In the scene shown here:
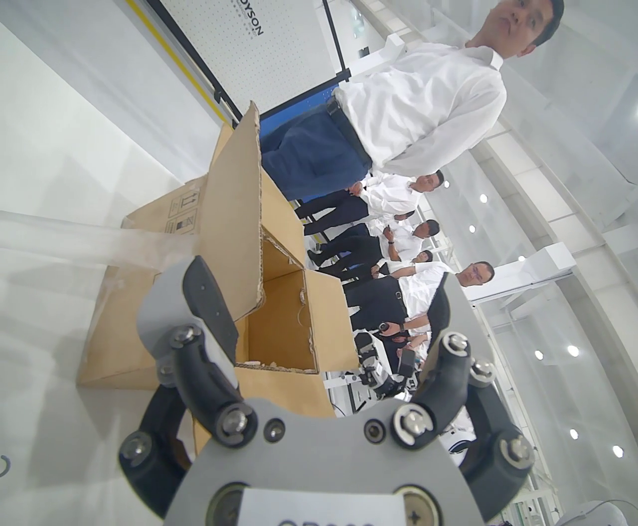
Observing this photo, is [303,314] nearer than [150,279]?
No

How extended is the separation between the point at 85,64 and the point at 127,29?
58.9cm

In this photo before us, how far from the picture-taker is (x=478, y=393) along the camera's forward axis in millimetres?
73

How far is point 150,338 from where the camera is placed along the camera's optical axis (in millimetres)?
77

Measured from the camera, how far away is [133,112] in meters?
1.185

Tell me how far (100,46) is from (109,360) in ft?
5.751

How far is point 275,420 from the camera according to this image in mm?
61

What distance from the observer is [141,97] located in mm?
1267

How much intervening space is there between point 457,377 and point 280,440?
0.173 ft

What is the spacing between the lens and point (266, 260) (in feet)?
1.632

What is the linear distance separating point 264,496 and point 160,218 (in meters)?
0.342

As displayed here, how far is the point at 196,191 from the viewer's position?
0.298 m

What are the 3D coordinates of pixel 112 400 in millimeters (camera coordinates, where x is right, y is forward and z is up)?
(-249, 263, -162)

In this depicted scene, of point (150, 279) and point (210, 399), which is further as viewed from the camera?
point (150, 279)

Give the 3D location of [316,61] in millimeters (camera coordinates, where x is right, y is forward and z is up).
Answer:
(-55, 1879, 1663)

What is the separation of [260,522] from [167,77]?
2.263 meters

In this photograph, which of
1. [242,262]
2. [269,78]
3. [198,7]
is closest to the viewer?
[242,262]

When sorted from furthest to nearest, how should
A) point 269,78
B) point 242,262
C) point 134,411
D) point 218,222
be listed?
point 269,78 → point 134,411 → point 218,222 → point 242,262

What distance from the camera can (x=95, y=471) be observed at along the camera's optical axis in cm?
22.2

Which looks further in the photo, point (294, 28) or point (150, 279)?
point (294, 28)

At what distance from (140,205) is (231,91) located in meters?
2.111

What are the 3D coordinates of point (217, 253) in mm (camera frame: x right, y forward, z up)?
(-93, 206, 9)

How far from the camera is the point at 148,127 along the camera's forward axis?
125.6 centimetres
